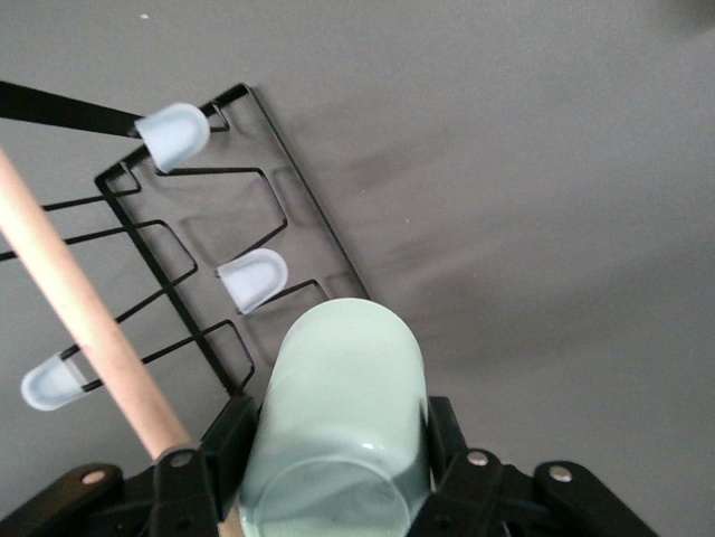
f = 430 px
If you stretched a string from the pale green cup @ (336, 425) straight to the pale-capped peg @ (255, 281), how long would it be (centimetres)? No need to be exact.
approx. 7 centimetres
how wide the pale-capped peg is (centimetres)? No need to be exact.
approx. 3 centimetres
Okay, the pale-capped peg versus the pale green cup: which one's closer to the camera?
the pale green cup
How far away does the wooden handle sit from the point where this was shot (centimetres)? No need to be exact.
approx. 15 centimetres
